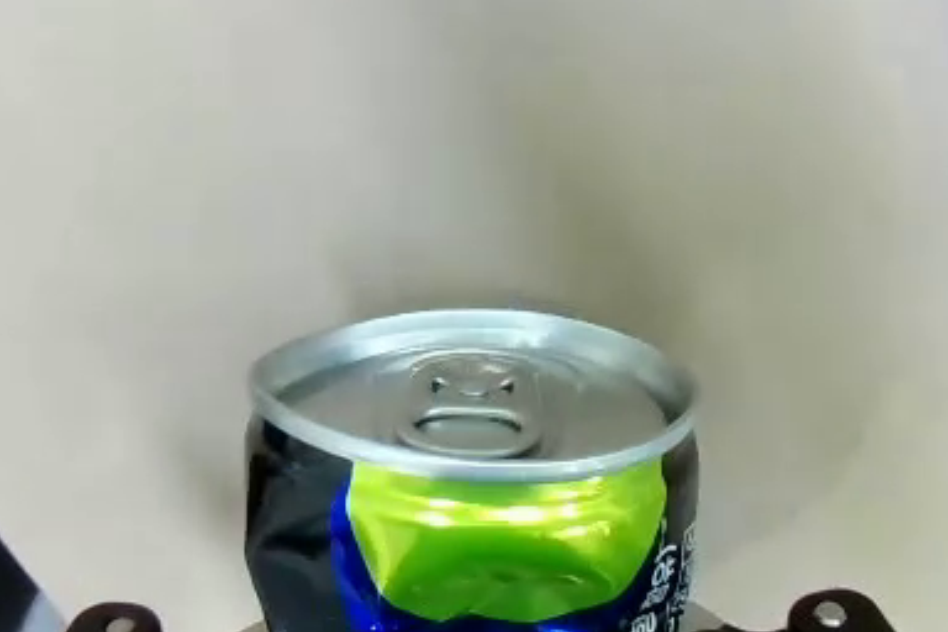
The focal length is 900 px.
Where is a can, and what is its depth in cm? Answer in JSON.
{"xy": [475, 477], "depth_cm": 9.3}
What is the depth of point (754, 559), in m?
0.156
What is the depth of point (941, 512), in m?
0.145
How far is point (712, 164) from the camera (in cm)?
12.6
